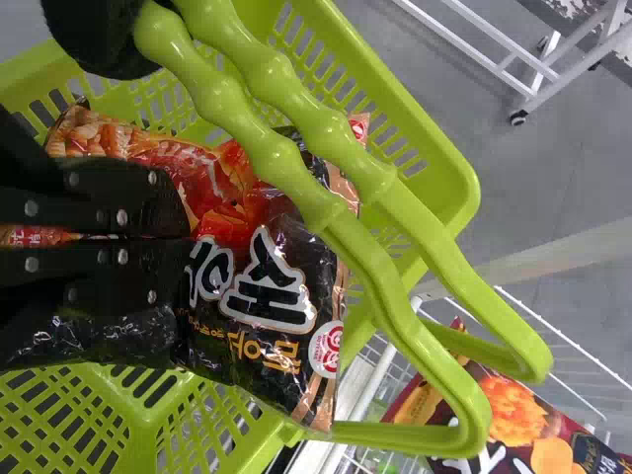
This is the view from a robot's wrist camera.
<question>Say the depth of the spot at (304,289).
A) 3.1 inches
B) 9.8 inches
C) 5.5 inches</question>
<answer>C</answer>
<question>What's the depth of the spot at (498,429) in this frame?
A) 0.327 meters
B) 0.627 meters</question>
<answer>A</answer>
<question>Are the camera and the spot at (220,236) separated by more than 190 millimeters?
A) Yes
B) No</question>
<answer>B</answer>
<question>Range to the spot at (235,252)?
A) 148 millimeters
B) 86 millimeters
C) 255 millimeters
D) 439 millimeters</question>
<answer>A</answer>
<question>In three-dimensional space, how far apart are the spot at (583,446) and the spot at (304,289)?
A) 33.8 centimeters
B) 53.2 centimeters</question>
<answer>A</answer>
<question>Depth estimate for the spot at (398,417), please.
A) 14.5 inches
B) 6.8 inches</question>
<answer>A</answer>
